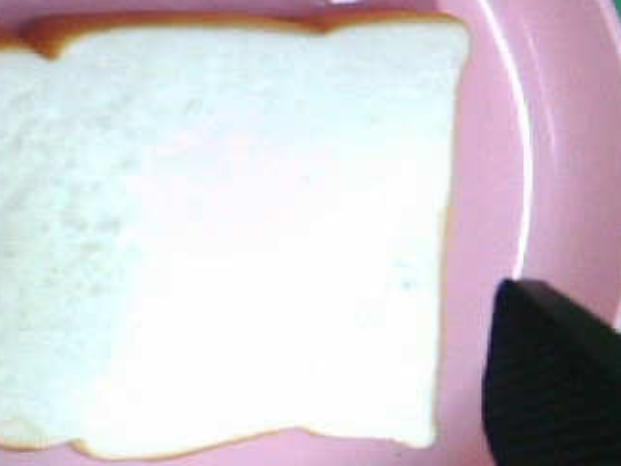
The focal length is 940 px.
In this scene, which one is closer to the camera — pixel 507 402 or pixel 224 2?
pixel 507 402

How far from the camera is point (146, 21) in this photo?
19.7 cm

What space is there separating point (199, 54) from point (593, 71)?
98mm

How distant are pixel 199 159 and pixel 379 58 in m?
0.05

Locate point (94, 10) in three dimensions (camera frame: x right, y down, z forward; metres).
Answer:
(-0.048, -0.049, 0.203)

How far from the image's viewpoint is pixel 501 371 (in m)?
0.12

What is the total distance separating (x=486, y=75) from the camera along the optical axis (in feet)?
0.78

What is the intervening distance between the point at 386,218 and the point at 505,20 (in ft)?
0.18

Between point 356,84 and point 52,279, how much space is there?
80 millimetres

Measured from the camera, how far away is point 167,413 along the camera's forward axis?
0.22 metres

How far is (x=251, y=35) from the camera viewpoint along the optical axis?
20.3cm

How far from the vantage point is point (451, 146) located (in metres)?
0.23

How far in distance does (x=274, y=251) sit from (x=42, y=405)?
2.42 inches

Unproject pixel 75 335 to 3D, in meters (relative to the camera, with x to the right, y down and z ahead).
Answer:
(-0.051, 0.022, 0.207)

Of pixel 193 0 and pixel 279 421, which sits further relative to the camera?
pixel 279 421

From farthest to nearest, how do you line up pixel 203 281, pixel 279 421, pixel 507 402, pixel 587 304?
pixel 587 304
pixel 279 421
pixel 203 281
pixel 507 402

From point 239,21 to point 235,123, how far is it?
0.02 metres

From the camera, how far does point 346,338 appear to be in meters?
0.23

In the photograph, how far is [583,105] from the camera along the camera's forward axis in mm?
240

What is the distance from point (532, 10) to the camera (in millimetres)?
228

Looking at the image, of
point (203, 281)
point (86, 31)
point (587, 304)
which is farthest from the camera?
point (587, 304)

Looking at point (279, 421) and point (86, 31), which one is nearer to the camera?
point (86, 31)

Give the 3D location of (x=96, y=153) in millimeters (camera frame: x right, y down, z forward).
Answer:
(-45, -16, 196)
